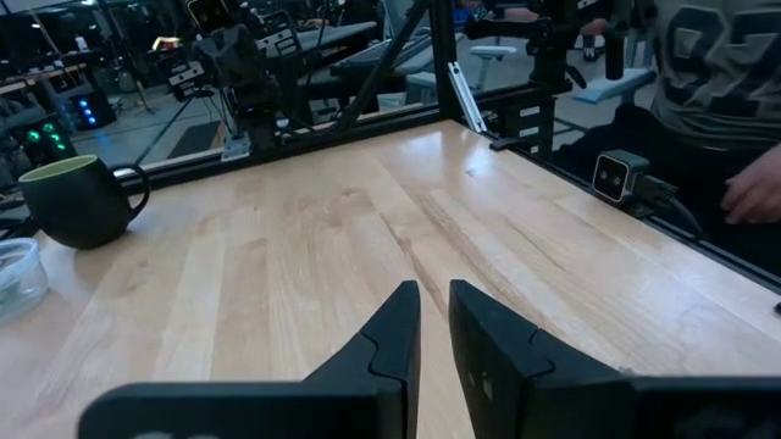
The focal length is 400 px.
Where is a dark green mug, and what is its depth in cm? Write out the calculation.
Position in the image: (73, 200)
Opposite edges: (75, 156), (104, 244)
Apparent size = √((104 − 75)² + (244 − 156)²) = 93 px
Physical size ≈ 11.8 cm
Depth = focal length × physical size / apparent size = 400 × 11.8 / 93 = 50.8 cm
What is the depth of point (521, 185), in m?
0.50
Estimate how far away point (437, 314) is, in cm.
32.5
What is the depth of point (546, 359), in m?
0.06
